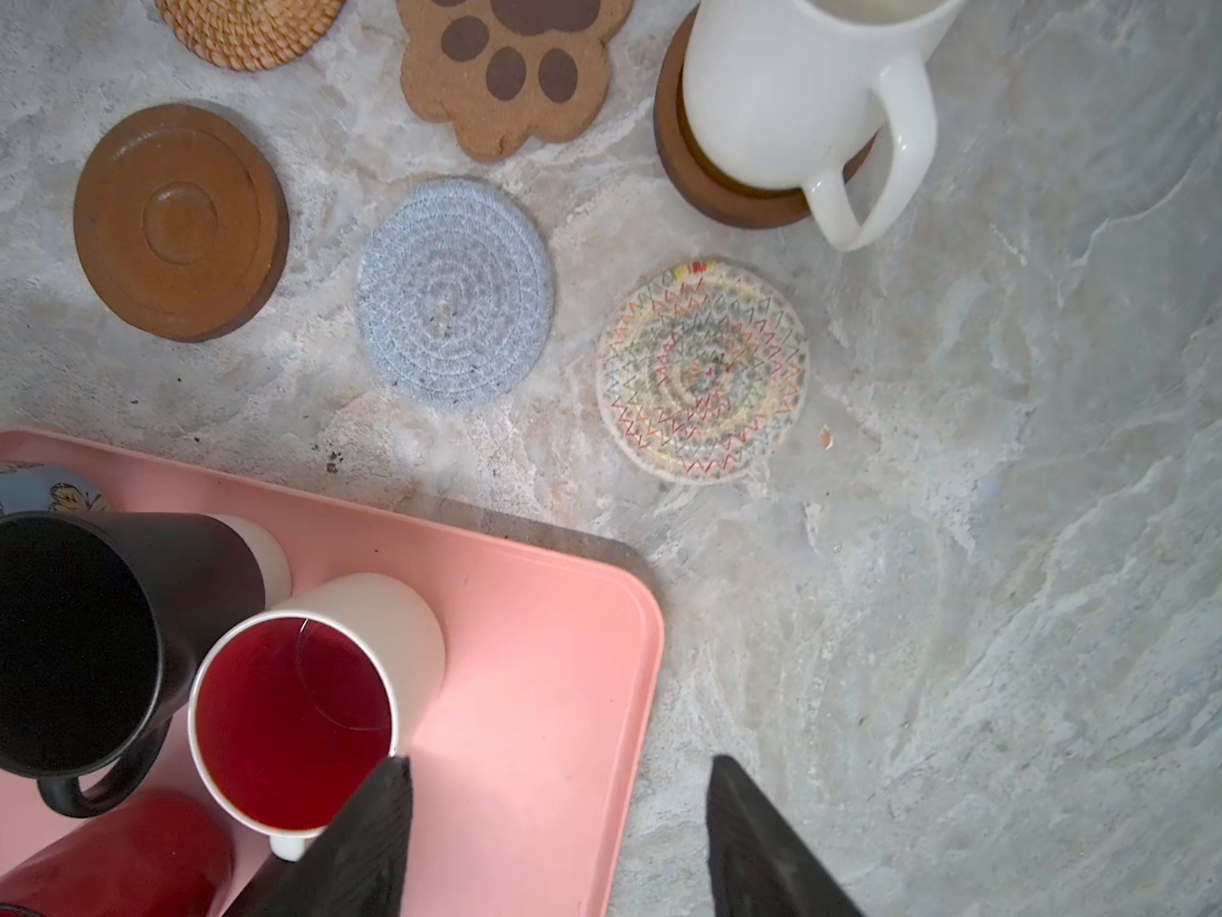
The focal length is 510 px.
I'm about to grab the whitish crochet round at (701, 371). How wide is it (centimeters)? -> It's about 11 centimeters across.
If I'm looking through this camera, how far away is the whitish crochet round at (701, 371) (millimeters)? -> The whitish crochet round at (701, 371) sits about 264 millimeters away.
